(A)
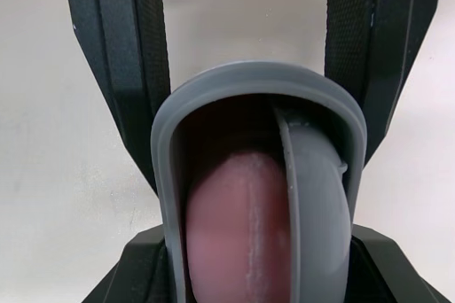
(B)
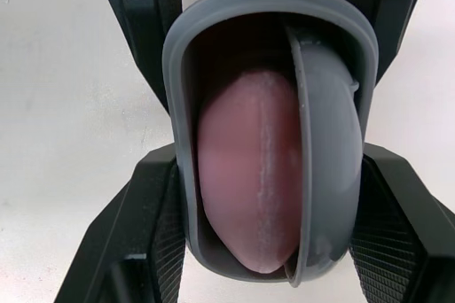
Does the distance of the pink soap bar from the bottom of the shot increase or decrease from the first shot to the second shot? Increase
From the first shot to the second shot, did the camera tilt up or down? Down
